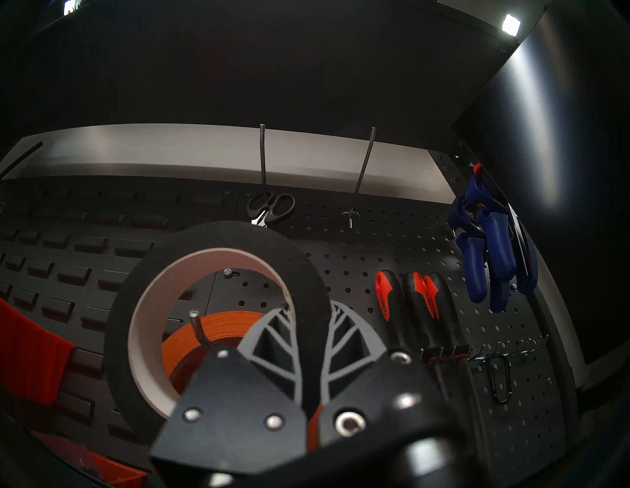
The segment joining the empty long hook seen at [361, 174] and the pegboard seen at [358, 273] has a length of 13.3 centimeters.
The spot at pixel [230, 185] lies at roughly 40.2 centimeters from the camera.
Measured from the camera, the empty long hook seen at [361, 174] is 31.6 centimeters away.
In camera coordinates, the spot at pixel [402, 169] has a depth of 70.6 centimeters.
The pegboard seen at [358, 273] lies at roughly 31.5 centimeters from the camera.
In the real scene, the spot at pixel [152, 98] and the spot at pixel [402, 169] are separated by 67.3 centimeters, point to point.
